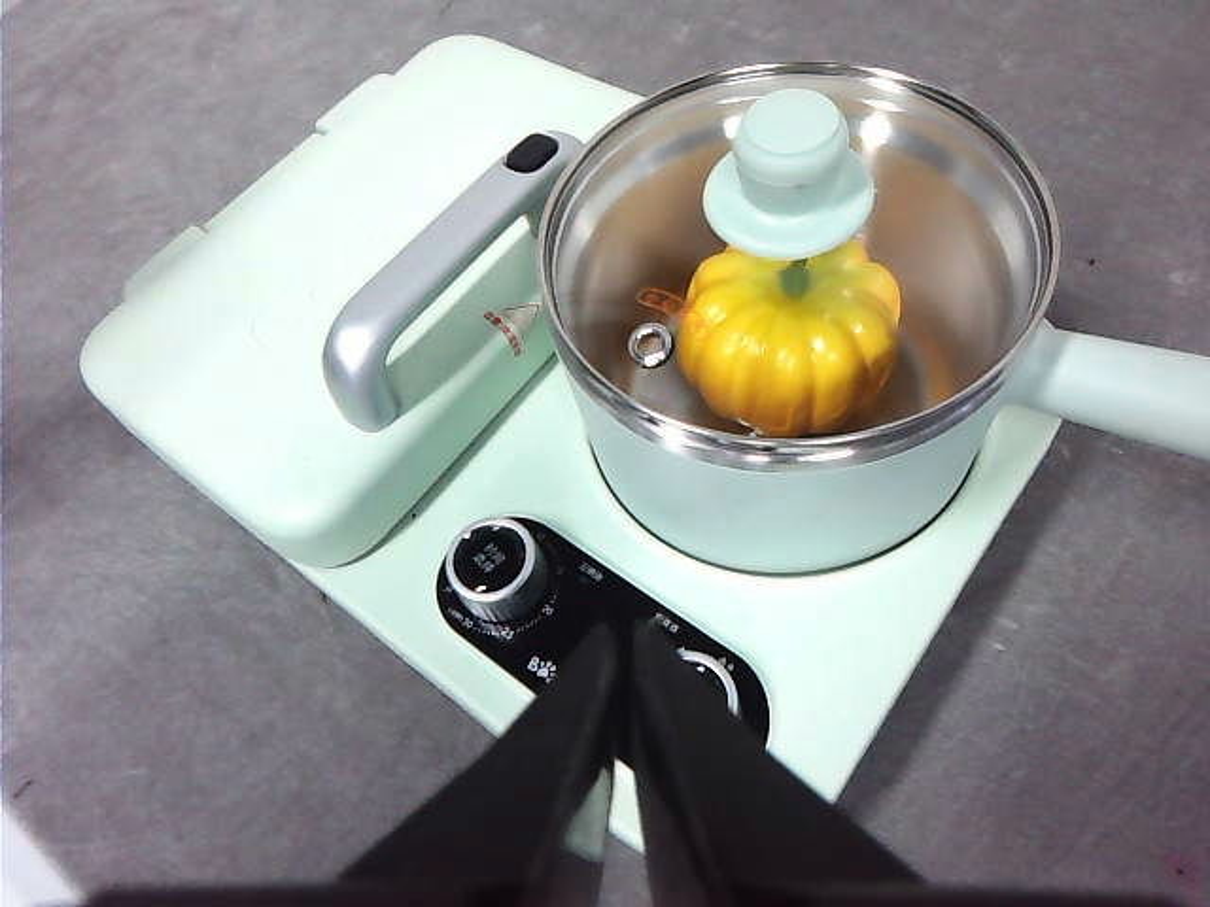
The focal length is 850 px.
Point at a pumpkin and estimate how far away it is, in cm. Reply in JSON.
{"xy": [783, 341], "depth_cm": 29.4}
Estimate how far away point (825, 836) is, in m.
0.072
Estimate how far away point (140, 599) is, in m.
0.398
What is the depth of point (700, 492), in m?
0.262
